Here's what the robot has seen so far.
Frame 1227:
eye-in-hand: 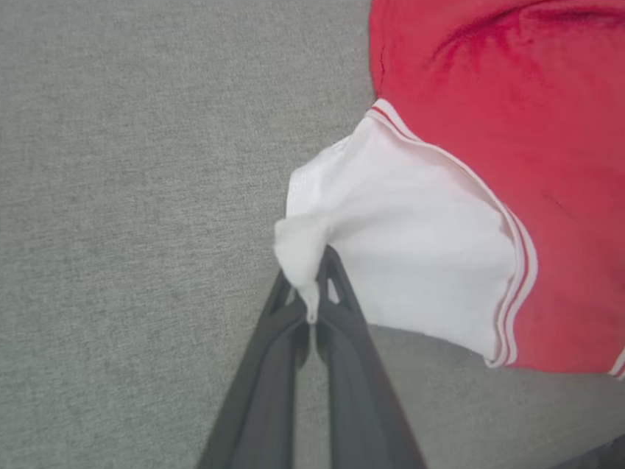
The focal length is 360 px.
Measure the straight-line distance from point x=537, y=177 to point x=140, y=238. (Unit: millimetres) 232 millimeters
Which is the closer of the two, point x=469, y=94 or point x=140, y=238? point x=140, y=238
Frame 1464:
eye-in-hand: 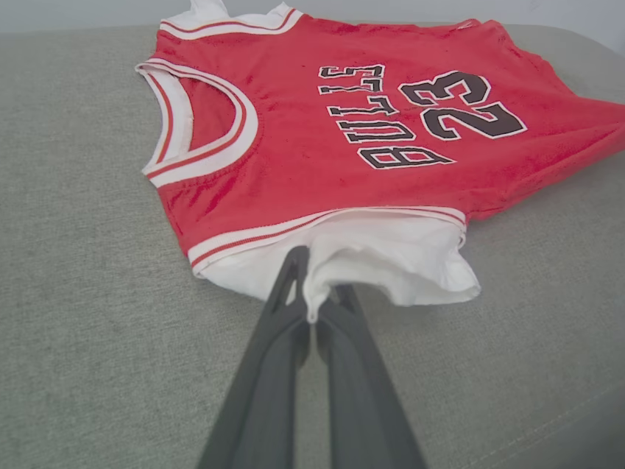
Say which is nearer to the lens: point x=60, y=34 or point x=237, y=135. point x=237, y=135
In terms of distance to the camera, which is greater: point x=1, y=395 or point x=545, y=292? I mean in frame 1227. point x=545, y=292
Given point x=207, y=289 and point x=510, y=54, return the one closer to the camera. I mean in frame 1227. point x=207, y=289
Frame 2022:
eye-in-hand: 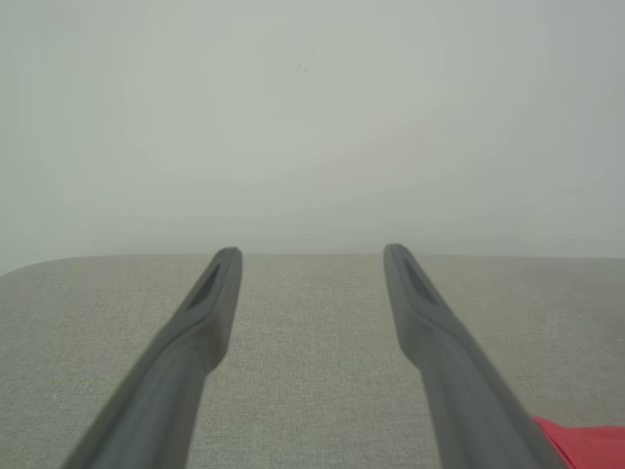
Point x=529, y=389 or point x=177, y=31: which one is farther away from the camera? point x=177, y=31
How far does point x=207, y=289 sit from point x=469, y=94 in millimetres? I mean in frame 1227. 208 millimeters
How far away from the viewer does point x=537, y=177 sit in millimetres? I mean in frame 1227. 219 millimeters
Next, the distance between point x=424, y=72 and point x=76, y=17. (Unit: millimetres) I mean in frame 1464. 529 millimeters
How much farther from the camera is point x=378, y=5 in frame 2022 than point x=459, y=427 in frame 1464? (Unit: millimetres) 368 millimeters
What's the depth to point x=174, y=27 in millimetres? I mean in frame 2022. 560 millimeters
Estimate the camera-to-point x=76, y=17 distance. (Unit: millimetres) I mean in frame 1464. 541 millimeters
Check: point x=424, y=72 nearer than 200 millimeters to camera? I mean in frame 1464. nope
